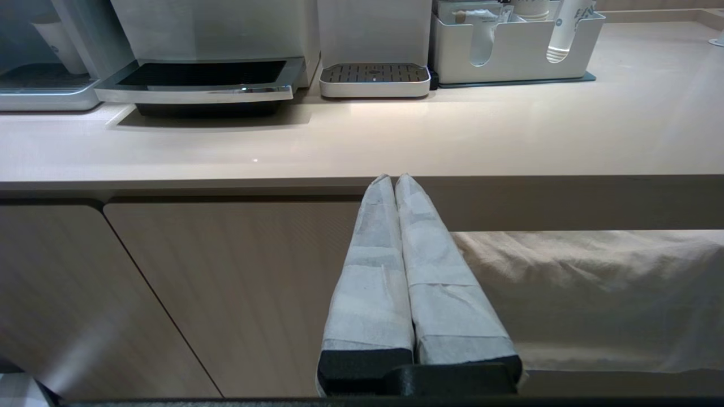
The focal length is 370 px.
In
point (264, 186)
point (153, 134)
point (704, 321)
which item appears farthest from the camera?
point (704, 321)

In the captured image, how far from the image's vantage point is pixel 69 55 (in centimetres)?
63.6

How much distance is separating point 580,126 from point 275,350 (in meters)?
0.680

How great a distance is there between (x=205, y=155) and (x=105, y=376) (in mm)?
694

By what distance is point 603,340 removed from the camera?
2.620 ft

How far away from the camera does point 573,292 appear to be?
77.5 cm

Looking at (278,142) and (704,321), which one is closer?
(278,142)

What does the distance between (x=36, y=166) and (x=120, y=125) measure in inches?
5.03

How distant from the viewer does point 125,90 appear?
54.3 cm

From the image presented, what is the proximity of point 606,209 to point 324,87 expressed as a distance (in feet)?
1.527

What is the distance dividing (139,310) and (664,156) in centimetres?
86.4

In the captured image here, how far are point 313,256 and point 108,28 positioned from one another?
530mm

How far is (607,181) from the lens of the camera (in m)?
0.464

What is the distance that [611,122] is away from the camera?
559 millimetres

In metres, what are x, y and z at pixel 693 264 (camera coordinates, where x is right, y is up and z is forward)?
(0.670, -0.114, 0.742)

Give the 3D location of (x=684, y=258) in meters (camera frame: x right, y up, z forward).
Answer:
(0.655, -0.103, 0.746)

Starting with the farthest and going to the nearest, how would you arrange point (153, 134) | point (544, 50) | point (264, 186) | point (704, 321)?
point (704, 321), point (544, 50), point (153, 134), point (264, 186)

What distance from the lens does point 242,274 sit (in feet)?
1.908

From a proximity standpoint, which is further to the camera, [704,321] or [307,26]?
[704,321]

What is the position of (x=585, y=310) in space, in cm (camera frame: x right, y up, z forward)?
(47.7, -21.9, 78.4)

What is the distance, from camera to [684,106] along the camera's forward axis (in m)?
0.598

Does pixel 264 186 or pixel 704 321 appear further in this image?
pixel 704 321

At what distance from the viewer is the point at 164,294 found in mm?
627
